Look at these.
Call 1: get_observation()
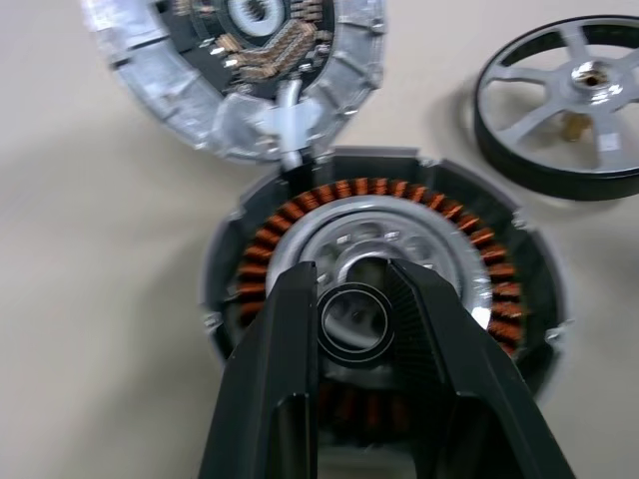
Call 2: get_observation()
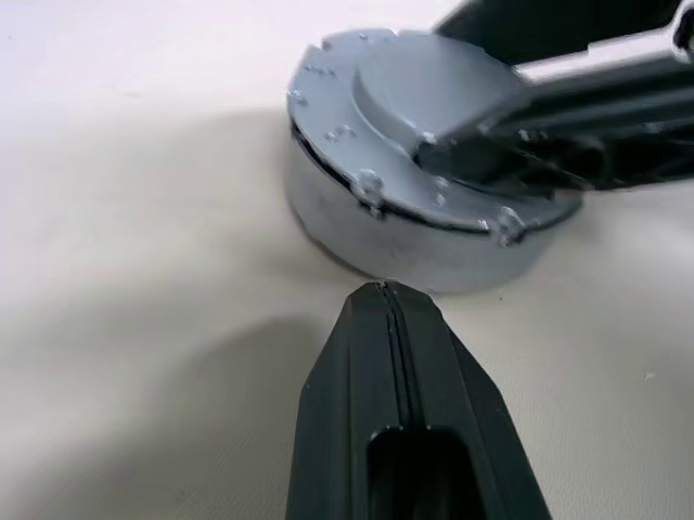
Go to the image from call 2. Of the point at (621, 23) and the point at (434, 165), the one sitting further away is the point at (621, 23).
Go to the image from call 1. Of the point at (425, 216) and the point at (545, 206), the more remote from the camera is the point at (545, 206).
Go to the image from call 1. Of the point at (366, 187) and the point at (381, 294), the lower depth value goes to the point at (381, 294).
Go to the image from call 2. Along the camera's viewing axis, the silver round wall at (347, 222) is 10.6 cm out.
